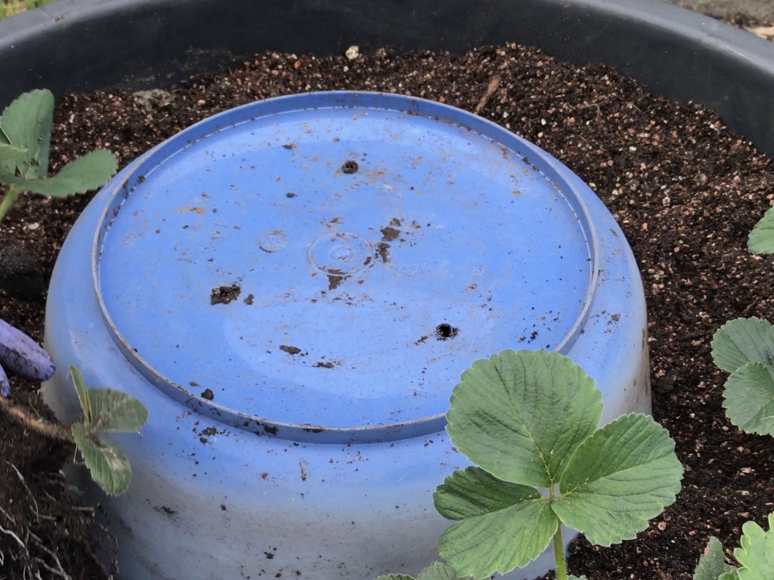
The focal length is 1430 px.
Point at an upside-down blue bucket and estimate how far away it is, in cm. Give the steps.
Pixel: (321, 333)
Opposite edges: (102, 509), (562, 167)
Span in the image = sqrt((562 - 102)**2 + (509 - 167)**2) = 573 px
Actual span ~ 27.9 cm
Distance from the camera = focal length * actual span / span in the image = 1430 * 27.9 / 573 = 69.6 cm
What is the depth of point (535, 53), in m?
0.933
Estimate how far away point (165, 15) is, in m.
0.925
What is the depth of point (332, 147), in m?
0.779
